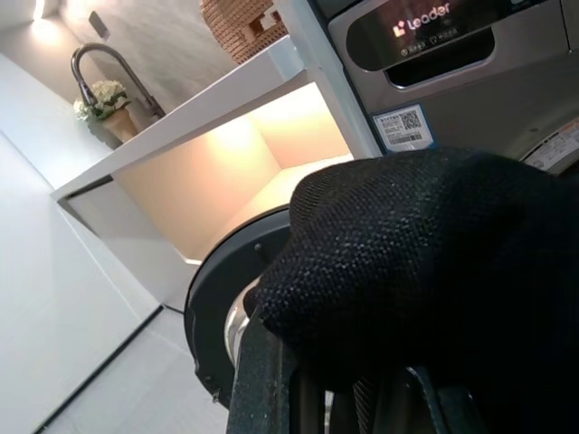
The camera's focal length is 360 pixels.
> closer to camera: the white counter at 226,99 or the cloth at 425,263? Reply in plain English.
In this photo, of the white counter at 226,99 and the cloth at 425,263, the one closer to the camera is the cloth.
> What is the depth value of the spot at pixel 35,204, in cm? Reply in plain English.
From the viewpoint of this photo, the spot at pixel 35,204 is 144.8 cm away.
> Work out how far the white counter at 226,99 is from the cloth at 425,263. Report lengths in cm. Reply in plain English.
Straight-line distance, the white counter at 226,99 to the cloth at 425,263: 40.6 cm.
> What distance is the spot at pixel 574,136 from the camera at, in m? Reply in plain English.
Relative to the camera, the spot at pixel 574,136 sits at a depth of 0.295 m.
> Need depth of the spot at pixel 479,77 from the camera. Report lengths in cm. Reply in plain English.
The spot at pixel 479,77 lies at roughly 30.5 cm from the camera.
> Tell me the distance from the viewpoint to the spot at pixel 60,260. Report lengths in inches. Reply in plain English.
Seen from the camera, the spot at pixel 60,260 lies at a depth of 59.4 in.
